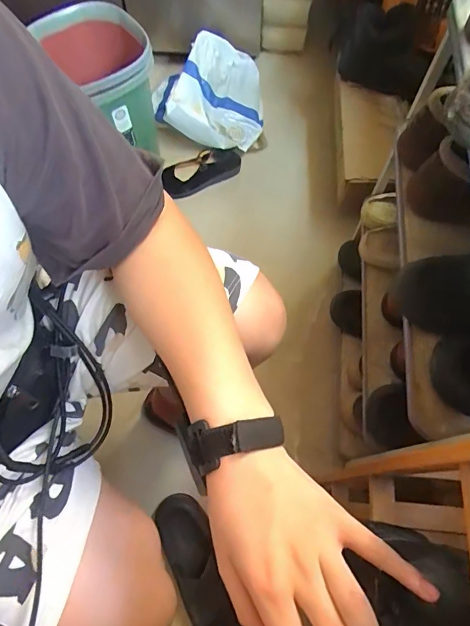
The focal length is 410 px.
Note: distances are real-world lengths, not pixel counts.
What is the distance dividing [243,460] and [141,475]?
688 mm

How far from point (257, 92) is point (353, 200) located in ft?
1.440

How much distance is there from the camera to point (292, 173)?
1.161 metres

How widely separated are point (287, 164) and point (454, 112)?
2.771ft

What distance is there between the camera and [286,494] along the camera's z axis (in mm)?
274

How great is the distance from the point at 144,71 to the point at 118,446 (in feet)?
2.665

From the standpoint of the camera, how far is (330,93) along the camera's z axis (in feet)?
3.332

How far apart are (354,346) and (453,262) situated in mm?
369

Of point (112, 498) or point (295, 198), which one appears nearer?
point (112, 498)

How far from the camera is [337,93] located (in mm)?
990

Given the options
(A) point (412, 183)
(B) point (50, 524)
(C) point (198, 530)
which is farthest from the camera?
(C) point (198, 530)

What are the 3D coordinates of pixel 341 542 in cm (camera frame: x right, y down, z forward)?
(6.8, 14.7, 26.4)

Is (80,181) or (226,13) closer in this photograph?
(80,181)

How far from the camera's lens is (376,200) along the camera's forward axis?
0.762m

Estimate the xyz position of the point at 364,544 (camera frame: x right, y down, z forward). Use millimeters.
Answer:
(82, 148, 262)

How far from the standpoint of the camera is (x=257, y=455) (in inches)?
11.17

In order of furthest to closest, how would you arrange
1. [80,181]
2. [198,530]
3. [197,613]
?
[198,530]
[197,613]
[80,181]

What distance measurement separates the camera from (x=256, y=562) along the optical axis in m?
0.252

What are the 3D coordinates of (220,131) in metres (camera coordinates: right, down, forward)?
(-0.038, -0.466, 1.059)

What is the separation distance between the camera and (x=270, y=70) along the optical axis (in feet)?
3.816

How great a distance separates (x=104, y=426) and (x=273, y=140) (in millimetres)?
962

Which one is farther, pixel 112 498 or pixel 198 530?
pixel 198 530

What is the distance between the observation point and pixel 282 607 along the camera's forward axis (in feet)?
0.790
